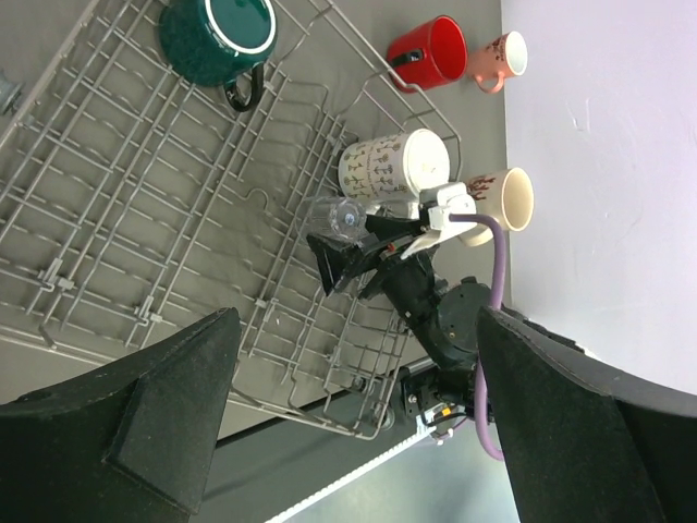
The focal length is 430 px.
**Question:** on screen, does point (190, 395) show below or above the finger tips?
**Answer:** Below.

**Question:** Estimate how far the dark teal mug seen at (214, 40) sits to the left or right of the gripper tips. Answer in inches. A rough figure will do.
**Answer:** Left 5 in.

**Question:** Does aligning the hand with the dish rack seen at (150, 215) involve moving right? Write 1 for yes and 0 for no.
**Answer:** 0

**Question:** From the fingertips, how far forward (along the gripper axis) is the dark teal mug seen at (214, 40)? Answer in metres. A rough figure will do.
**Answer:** About 0.30 m.

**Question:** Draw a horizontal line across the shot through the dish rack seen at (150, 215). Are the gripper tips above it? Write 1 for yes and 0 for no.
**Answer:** 0.

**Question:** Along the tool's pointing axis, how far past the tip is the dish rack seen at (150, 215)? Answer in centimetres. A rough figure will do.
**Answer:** About 22 cm.

